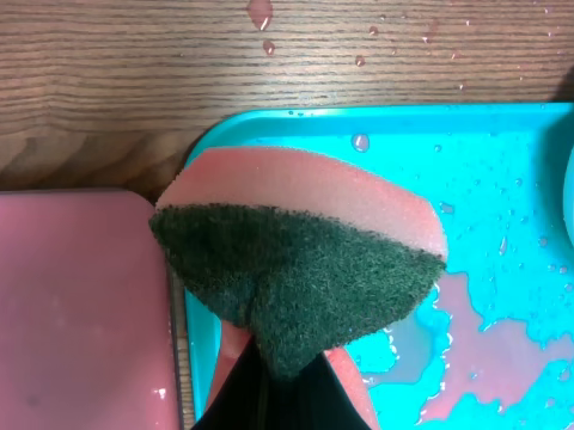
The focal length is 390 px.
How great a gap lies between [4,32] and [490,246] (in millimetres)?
308

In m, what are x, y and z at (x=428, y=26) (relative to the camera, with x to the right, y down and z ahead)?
(0.082, -0.110, 0.226)

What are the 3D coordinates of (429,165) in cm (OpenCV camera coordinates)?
(8.8, -3.1, 24.0)

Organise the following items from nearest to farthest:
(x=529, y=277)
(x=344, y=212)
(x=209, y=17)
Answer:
(x=344, y=212)
(x=209, y=17)
(x=529, y=277)

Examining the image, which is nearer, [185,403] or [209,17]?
[209,17]

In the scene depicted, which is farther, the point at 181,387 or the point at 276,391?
the point at 181,387

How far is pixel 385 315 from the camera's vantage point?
0.073 meters

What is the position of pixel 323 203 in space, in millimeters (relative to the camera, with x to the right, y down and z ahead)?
(6, -2, 68)

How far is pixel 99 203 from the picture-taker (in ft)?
0.693

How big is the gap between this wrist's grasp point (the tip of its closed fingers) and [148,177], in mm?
154

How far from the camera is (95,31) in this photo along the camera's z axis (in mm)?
199

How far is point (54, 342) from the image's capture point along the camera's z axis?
0.732 feet

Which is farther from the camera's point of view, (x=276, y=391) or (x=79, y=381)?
(x=79, y=381)

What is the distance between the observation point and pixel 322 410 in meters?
0.060

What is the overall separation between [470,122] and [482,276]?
0.338ft

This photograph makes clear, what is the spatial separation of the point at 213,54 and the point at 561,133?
0.221 metres

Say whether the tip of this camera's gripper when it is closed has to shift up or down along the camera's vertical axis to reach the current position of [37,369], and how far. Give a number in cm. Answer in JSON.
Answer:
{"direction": "down", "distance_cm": 5.8}

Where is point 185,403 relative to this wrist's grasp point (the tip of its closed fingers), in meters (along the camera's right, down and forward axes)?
(-0.062, 0.086, 0.150)

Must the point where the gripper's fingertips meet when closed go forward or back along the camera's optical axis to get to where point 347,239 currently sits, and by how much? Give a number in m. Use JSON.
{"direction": "back", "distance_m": 0.029}

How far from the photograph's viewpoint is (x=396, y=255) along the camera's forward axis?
68 millimetres

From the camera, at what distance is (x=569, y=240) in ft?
0.873

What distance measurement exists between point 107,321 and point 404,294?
20.6 centimetres

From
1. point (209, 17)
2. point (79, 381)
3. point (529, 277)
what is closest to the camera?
point (209, 17)

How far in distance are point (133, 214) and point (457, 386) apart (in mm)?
248

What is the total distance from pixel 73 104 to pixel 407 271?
203mm

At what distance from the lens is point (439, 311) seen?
0.858 ft

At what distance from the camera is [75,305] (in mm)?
221
